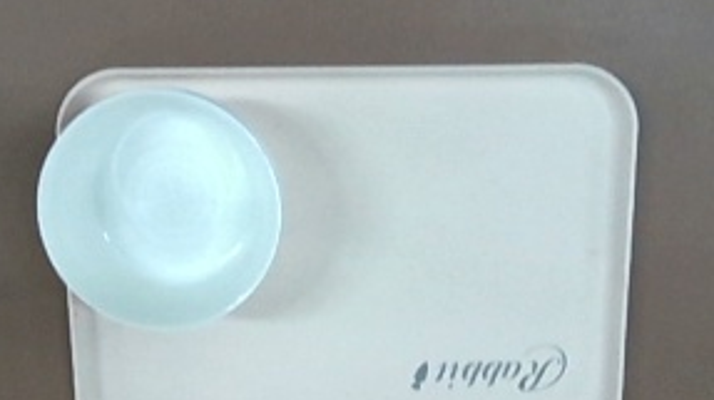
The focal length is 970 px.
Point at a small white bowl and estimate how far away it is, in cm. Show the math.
Location: (160, 214)
Opposite edges: (38, 208), (279, 208)
Span in pixels = 279 − 38 = 241 px
Real span ≈ 11.7 cm
Depth = focal length × real span / span in pixels = 970 × 11.7 / 241 = 47.1 cm
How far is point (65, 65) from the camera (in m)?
0.512
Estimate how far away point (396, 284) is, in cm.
53.5
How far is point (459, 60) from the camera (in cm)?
50.9
